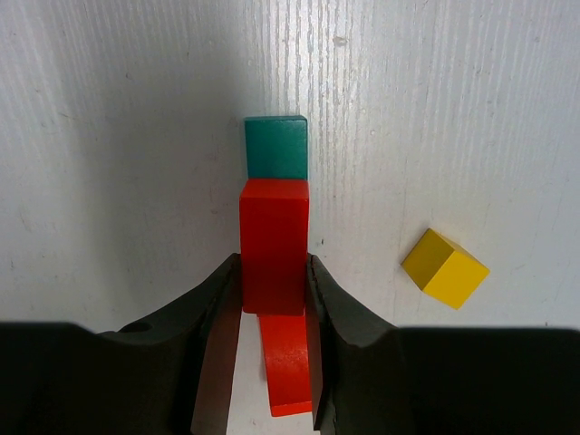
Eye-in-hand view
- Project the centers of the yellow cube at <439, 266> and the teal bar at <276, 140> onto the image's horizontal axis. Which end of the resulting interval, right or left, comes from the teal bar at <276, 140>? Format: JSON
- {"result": "left"}
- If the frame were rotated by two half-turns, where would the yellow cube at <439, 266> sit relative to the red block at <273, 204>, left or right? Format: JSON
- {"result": "right"}
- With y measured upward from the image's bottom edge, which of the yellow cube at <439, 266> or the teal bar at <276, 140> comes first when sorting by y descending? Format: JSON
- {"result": "the teal bar"}
